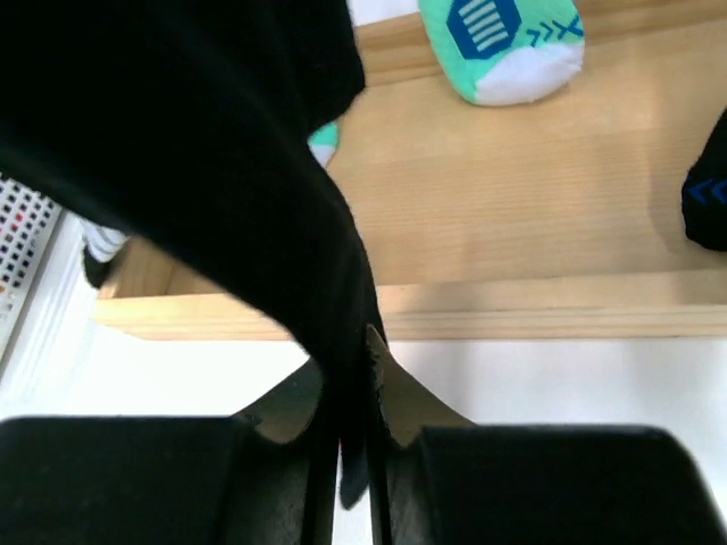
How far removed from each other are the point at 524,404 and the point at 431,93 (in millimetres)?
243

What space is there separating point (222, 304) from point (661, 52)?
336 millimetres

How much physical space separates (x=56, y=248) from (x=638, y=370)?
0.49 m

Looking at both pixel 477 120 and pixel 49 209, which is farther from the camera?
pixel 49 209

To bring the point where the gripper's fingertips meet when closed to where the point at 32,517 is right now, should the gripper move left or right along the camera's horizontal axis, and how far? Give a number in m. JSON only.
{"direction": "left", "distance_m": 0.019}

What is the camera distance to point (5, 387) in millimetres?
371

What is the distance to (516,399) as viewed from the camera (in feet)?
0.80

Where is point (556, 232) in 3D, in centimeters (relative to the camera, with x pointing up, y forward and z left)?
(2.7, 27.0, -11.7)

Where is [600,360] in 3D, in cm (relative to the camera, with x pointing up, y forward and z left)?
(-4.5, 23.7, -12.7)

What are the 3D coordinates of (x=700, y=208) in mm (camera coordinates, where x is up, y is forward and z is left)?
(34, 220, -169)

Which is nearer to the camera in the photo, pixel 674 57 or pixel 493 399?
pixel 493 399

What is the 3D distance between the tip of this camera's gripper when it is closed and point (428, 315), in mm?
90

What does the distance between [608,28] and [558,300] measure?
225 mm

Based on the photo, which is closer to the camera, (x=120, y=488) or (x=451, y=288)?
(x=120, y=488)

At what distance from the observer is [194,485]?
0.108 feet

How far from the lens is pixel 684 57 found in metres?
0.29

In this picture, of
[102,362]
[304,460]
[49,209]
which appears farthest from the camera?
[49,209]

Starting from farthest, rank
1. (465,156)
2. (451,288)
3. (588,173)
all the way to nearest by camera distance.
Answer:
(465,156), (588,173), (451,288)

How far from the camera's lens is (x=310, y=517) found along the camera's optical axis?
0.238ft

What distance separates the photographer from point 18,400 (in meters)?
0.36

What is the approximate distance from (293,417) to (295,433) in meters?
0.01

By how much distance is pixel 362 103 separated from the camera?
370 millimetres

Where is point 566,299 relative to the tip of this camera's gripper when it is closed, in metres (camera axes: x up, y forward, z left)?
(0.009, 0.058, -0.098)

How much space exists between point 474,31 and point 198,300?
0.828 ft

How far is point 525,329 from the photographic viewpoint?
23.6 centimetres

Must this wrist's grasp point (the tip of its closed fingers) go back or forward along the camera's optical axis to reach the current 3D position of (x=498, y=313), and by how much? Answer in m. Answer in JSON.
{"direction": "forward", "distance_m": 0.071}

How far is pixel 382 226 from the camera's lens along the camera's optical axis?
0.31 meters
